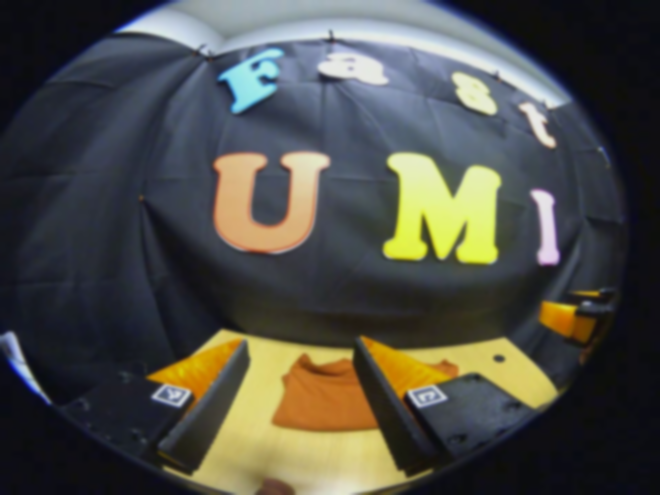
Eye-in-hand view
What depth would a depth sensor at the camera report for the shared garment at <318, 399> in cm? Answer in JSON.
{"result_cm": 41.2}

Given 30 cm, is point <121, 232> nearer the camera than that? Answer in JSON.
{"result": false}

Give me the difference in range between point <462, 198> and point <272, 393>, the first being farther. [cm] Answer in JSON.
{"result_cm": 8.8}

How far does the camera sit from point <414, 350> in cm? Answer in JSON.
{"result_cm": 59.0}

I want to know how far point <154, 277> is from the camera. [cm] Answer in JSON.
{"result_cm": 54.1}

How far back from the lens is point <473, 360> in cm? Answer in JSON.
{"result_cm": 56.1}

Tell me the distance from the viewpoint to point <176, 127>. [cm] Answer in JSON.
{"result_cm": 48.2}

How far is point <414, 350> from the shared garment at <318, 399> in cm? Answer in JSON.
{"result_cm": 34.6}

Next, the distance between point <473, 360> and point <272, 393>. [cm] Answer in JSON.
{"result_cm": 67.7}

